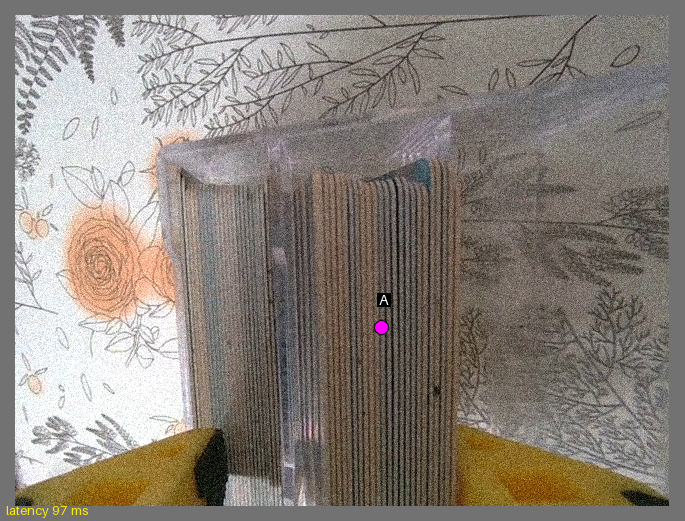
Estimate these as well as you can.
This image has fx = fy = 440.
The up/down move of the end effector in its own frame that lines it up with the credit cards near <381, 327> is 36mm up.
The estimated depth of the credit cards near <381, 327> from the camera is 68mm.
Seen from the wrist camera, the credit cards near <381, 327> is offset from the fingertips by 9mm right.
